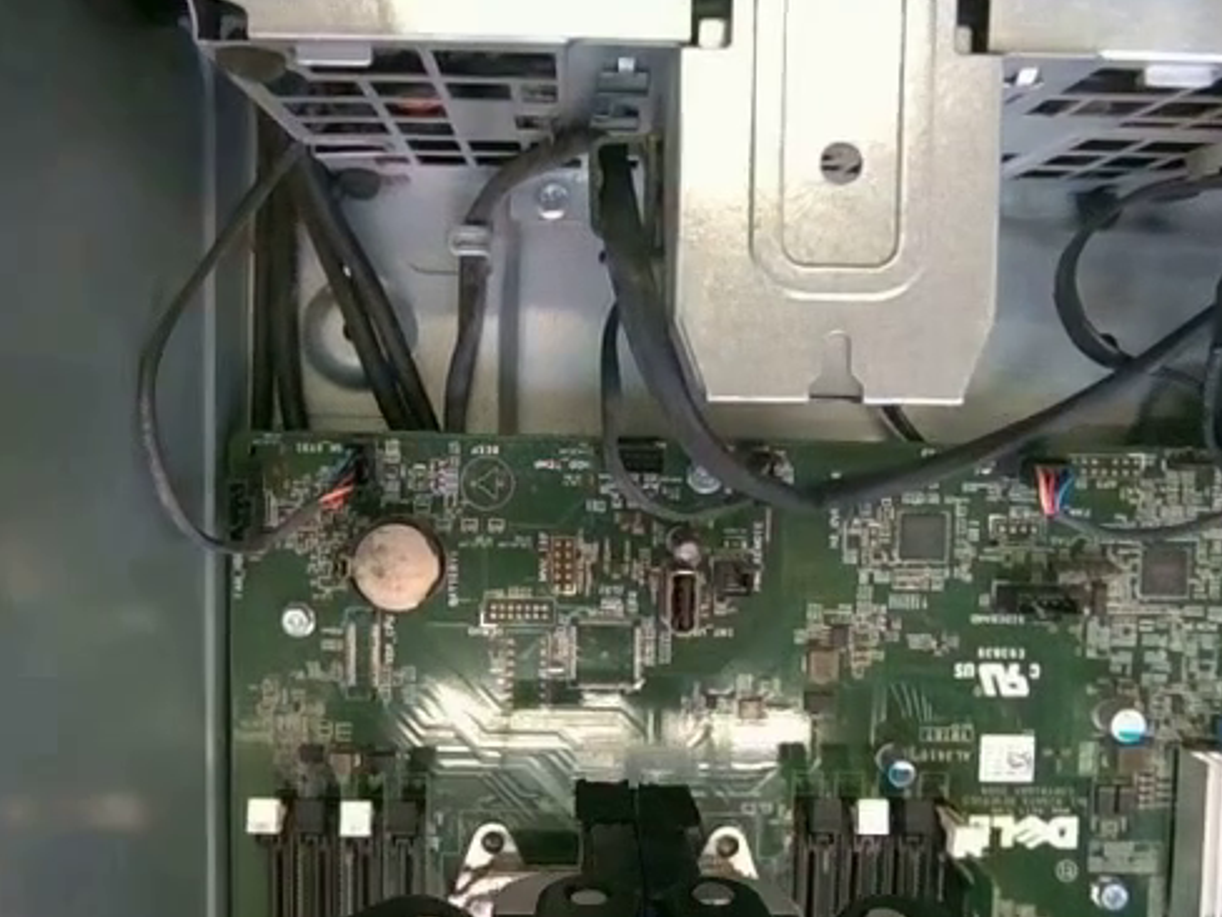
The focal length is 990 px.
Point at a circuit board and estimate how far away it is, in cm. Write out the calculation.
Location: (920, 645)
Edge pixels: (232, 686), (1176, 752)
Size in the image = √((1176 - 232)² + (752 - 686)²) = 946 px
True size ≈ 23.1 cm
Distance from the camera = focal length · true size / size in the image = 990 · 23.1 / 946 = 24.2 cm
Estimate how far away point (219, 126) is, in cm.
22.7
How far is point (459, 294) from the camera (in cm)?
24.8
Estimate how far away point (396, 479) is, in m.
0.235
